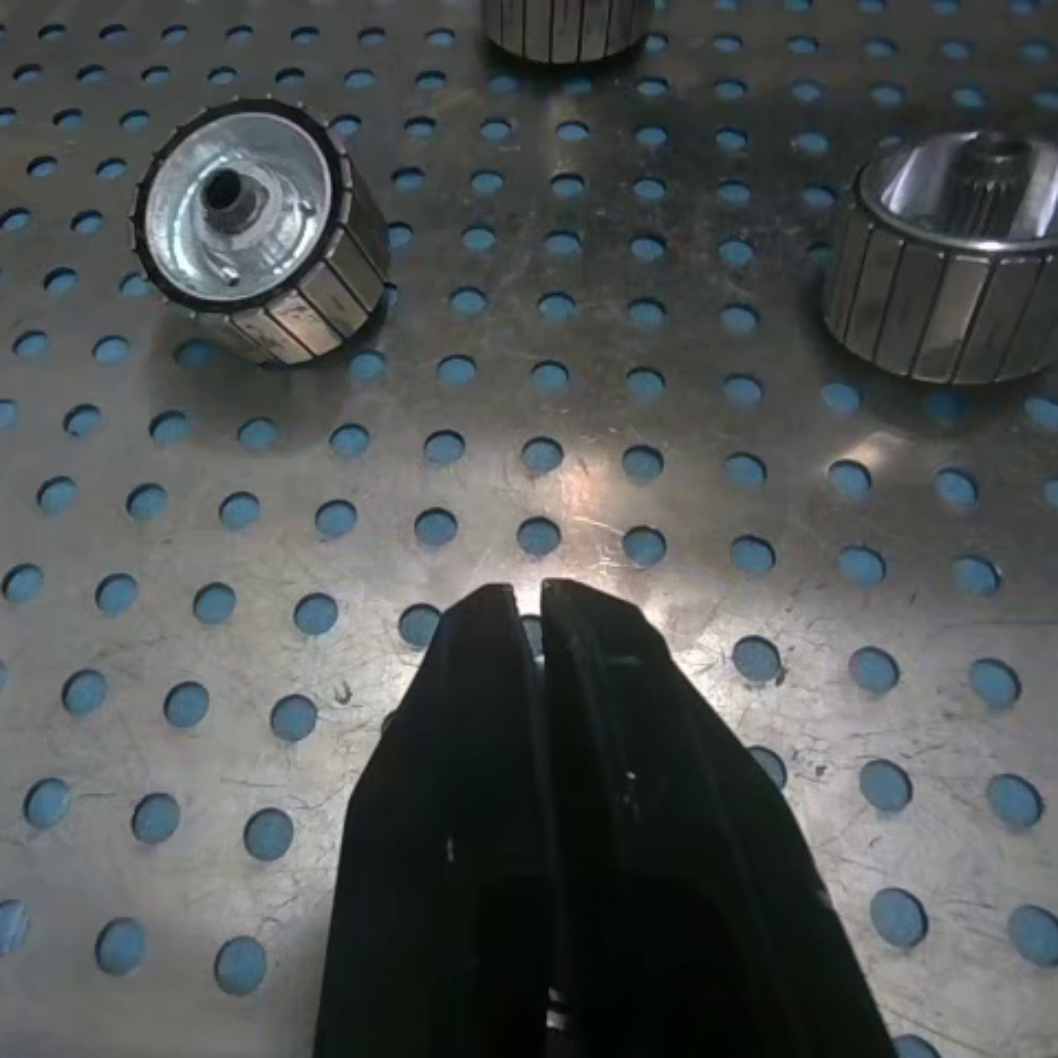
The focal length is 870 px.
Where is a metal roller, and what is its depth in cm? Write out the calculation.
Position in the image: (258, 221)
Edge pixels: (170, 137), (360, 327)
Apparent span = sqrt((360 - 170)^2 + (327 - 137)^2) = 269 px
Real span ≈ 4.3 cm
Depth = focal length * real span / apparent span = 870 * 4.3 / 269 = 13.9 cm
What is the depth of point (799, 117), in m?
0.17
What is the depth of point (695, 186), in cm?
16.5
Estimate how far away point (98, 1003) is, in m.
0.10
